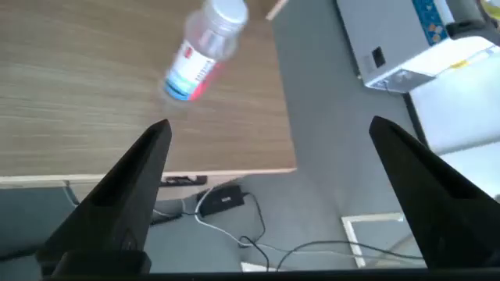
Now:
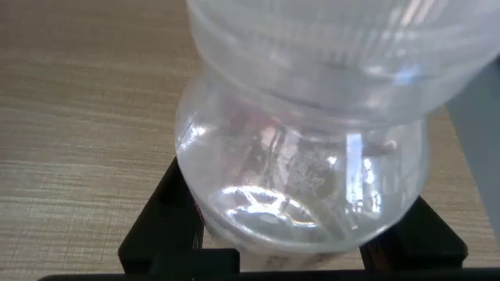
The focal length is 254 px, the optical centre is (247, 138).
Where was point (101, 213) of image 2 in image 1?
[91, 78]
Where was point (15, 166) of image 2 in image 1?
[29, 48]
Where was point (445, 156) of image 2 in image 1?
[270, 73]
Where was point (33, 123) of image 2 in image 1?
[31, 24]
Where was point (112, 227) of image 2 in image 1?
[98, 85]
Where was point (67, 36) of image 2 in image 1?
out of view
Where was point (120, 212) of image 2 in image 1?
[101, 79]
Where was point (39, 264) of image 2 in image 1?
[62, 97]
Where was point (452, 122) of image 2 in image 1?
[277, 58]
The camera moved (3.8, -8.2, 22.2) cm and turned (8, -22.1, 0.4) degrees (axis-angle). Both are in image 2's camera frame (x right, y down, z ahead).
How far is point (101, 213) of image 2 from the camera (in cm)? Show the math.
Same point in image 1: (91, 78)
Lens distortion: small
Without the rotation = (91, 78) rotated by (-8, 22.1, -0.4) degrees = (206, 121)
Parallax in x = 206 - 101 = 105 px
Pixels from centre = 206 - 247 = -41 px
Depth = (focal length * move right - pixels from centre * move ahead) / parallax = (254 * 3.8 - (-41) * 22.2) / 105 = (965.2 - (-910.2)) / 105 = 1875.4 / 105 = 17.9 cm
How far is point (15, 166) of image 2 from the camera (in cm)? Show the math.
Same point in image 1: (29, 48)
Lens distortion: small
Without the rotation = (29, 48) rotated by (-8, 22.1, -0.4) degrees = (166, 101)
Parallax in x = 166 - 15 = 151 px
Pixels from centre = 166 - 247 = -81 px
Depth = (focal length * move right - pixels from centre * move ahead) / parallax = (254 * 3.8 - (-81) * 22.2) / 151 = (965.2 - (-1798.2)) / 151 = 2763.4 / 151 = 18.3 cm
